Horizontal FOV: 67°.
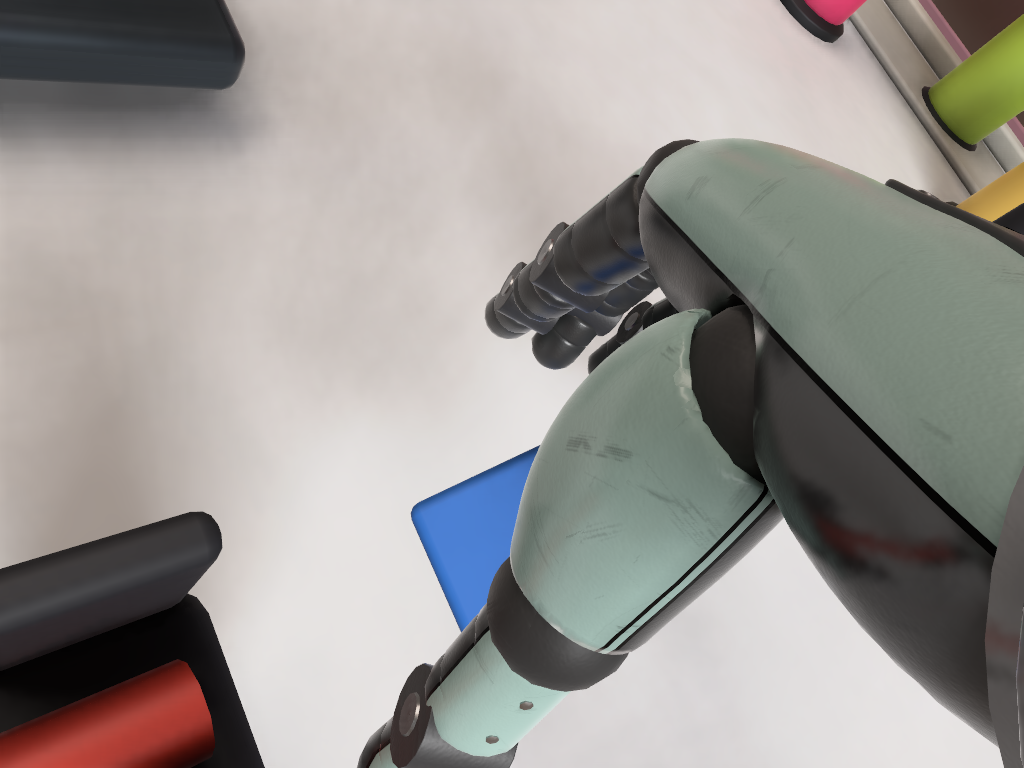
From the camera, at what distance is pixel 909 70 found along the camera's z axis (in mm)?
980

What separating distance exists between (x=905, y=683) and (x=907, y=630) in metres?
0.47

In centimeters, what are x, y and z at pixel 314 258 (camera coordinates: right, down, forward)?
(-9.4, -5.9, 37.0)

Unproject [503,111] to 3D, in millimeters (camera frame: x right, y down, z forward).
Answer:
(-5, -176, 504)

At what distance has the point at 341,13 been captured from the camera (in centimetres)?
46.2

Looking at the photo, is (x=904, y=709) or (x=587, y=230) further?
(x=904, y=709)

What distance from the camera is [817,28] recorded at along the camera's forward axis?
34.59 inches

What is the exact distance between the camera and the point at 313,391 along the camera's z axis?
13.27 inches

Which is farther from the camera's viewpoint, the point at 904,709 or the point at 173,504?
the point at 904,709

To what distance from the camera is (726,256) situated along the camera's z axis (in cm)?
9.6

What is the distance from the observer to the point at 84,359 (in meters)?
0.29

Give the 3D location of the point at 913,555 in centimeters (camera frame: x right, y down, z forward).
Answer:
(3.2, 1.4, 6.2)

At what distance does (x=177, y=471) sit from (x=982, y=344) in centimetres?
28.2

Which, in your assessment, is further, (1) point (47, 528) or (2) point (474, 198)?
(2) point (474, 198)

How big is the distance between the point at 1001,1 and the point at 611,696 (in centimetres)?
258.9

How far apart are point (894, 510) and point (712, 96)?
0.68 metres

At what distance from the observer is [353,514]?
321 mm

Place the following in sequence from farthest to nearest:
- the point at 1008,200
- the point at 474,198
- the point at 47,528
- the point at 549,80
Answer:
1. the point at 1008,200
2. the point at 549,80
3. the point at 474,198
4. the point at 47,528

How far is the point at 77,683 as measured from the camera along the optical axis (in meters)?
0.17

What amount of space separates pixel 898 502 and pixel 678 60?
2.243 ft

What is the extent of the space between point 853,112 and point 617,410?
880 millimetres

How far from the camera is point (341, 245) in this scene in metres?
0.38

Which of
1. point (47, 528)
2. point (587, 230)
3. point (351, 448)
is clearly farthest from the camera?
point (351, 448)
